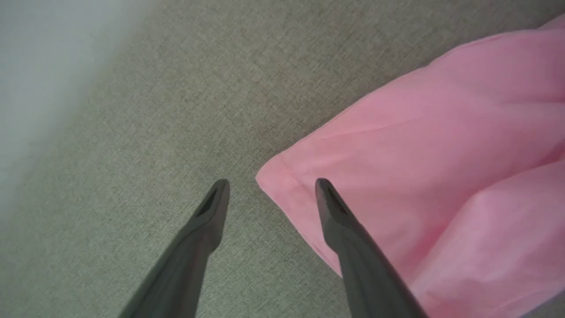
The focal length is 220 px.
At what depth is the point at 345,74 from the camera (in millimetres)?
149

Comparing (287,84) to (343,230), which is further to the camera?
(287,84)

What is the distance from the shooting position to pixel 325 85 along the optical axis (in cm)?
15.1

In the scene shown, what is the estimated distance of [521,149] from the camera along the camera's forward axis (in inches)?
4.65

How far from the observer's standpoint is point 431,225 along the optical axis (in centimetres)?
12.3

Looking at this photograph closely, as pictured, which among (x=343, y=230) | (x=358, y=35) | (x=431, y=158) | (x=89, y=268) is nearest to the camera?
(x=343, y=230)

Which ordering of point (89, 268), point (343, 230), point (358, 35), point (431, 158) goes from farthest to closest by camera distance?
1. point (89, 268)
2. point (358, 35)
3. point (431, 158)
4. point (343, 230)

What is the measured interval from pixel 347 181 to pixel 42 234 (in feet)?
0.929

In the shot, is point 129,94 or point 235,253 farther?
point 129,94

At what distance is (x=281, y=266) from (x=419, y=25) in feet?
0.613

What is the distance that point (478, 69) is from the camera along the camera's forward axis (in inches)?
5.13

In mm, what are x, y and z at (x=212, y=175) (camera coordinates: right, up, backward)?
(-50, -15, -160)

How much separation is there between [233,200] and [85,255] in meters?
0.146

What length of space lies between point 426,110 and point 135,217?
8.74 inches

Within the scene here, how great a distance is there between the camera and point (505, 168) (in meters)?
0.120

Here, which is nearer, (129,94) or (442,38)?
(442,38)

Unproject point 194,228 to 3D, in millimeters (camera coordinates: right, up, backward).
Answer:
(-29, -25, -73)

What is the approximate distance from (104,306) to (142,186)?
0.102m

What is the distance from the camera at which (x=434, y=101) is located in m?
0.130

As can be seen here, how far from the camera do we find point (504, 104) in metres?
0.121

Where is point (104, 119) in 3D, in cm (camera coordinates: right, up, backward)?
(-16.2, 3.2, -19.5)

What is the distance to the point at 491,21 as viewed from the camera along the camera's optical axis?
0.134m

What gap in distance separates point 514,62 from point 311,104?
128 mm
